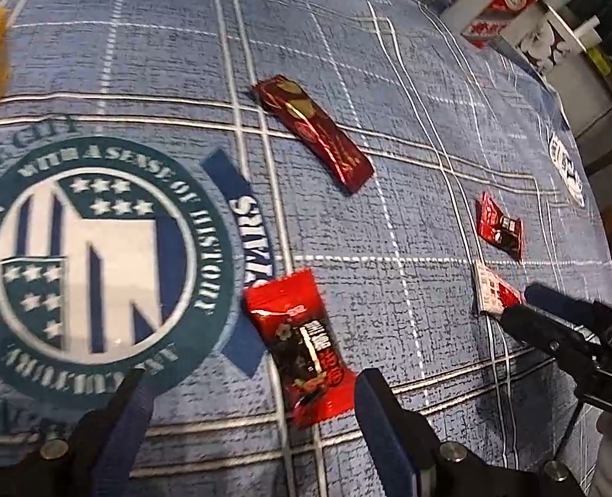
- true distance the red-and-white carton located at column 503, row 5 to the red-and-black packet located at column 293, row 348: 19.7 in
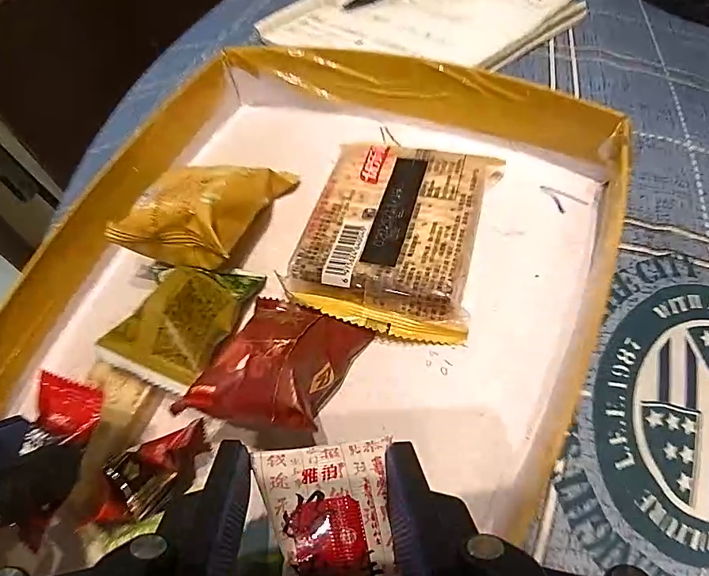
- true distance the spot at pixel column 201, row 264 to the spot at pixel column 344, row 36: 8.4 in
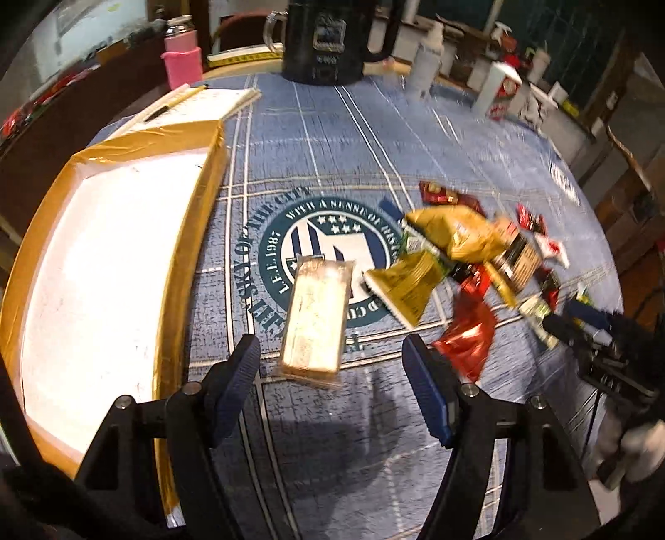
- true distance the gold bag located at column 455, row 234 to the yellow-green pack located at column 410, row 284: 2.1 in
